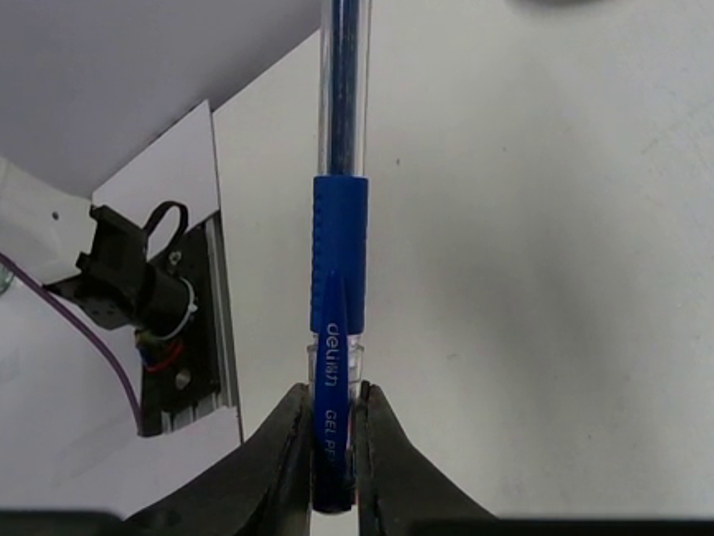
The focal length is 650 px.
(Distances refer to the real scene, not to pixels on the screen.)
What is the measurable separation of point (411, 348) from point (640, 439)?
0.583 ft

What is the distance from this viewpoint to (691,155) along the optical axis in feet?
1.392

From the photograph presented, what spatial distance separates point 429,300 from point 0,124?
60.3cm

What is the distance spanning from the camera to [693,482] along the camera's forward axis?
33.8cm

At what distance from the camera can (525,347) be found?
1.415 ft

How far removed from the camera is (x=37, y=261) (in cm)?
51.7

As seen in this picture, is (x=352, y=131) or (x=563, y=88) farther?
(x=563, y=88)

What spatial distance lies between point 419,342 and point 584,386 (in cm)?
13.0

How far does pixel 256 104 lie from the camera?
759 millimetres

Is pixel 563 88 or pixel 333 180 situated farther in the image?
pixel 563 88

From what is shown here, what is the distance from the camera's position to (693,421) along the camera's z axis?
13.83 inches

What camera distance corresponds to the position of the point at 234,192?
711 mm

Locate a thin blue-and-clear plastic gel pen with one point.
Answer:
[337,236]

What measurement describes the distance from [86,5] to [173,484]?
1.666 ft

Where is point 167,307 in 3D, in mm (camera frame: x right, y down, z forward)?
(-179, 38, 611)

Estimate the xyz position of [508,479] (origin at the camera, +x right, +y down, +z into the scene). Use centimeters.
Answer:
(9.6, 13.3, 39.7)

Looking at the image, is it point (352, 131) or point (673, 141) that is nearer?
point (352, 131)

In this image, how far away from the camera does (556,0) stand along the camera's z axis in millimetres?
556
